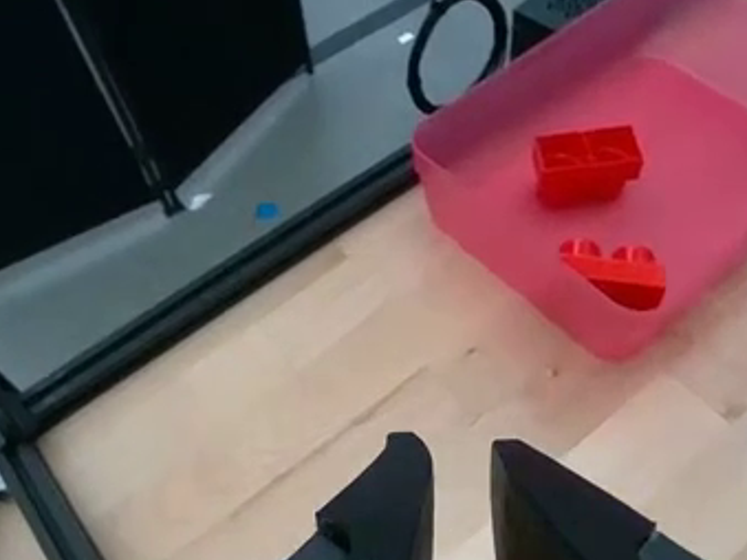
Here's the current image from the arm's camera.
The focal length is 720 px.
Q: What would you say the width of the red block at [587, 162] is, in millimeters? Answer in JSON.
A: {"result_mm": 45}
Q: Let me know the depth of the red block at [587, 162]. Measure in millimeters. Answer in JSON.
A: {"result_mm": 455}
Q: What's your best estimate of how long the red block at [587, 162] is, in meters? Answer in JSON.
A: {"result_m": 0.066}
